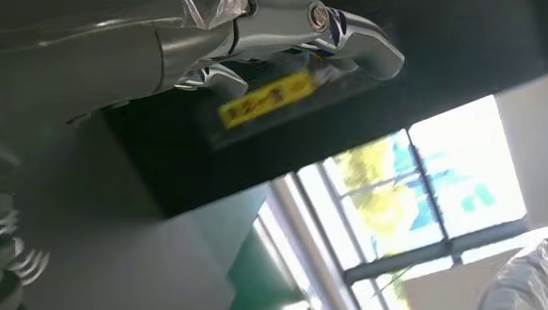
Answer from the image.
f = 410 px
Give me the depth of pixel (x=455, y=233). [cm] 256.2
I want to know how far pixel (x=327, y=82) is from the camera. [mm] 357
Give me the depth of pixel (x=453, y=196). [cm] 251.9
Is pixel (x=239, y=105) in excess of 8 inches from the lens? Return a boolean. true
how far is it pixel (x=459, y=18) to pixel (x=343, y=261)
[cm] 292.8
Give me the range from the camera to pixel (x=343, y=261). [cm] 306.8
